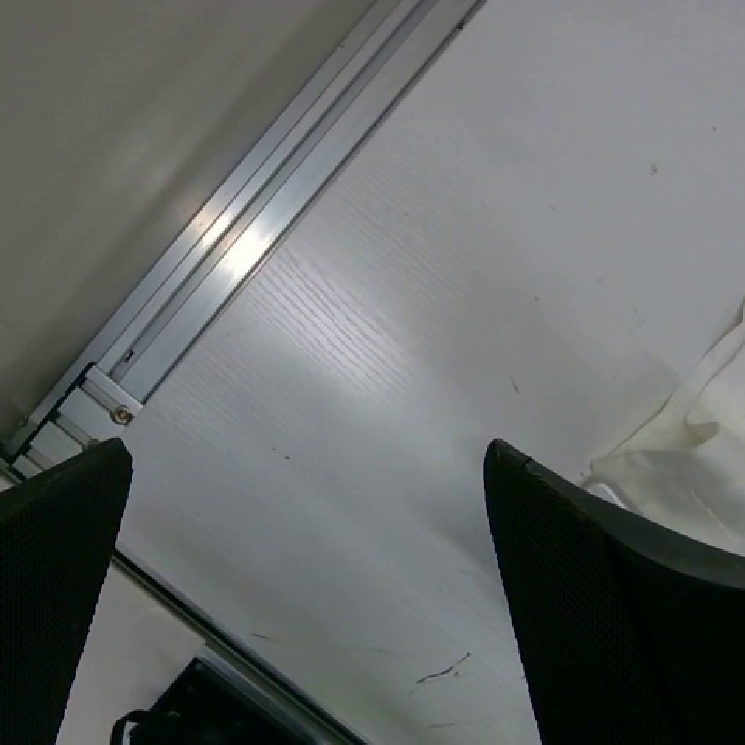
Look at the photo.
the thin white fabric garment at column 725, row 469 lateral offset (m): right: 0.274
